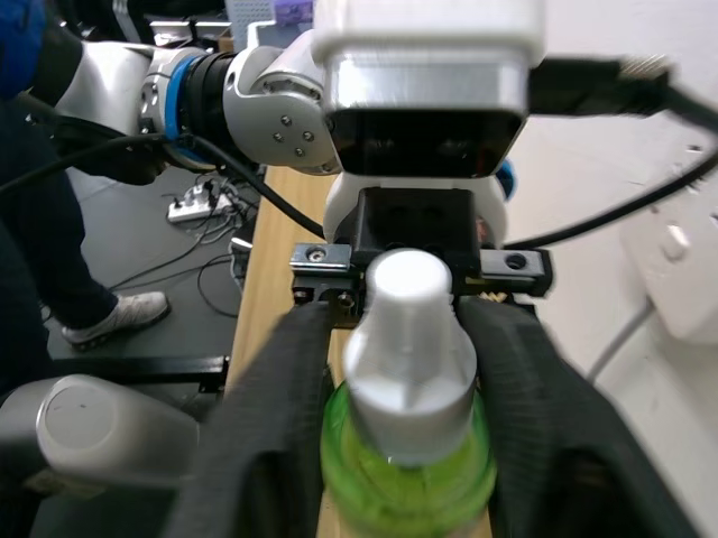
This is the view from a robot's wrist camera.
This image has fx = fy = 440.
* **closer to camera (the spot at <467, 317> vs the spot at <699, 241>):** The spot at <467, 317>.
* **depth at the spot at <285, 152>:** 23.6 centimeters.
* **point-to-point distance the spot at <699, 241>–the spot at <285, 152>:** 20.7 centimeters.
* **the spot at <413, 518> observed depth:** 8.3 centimeters.
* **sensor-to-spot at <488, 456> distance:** 8.4 centimeters.
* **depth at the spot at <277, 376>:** 6.9 centimeters.
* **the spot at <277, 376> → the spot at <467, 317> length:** 4.2 centimeters.
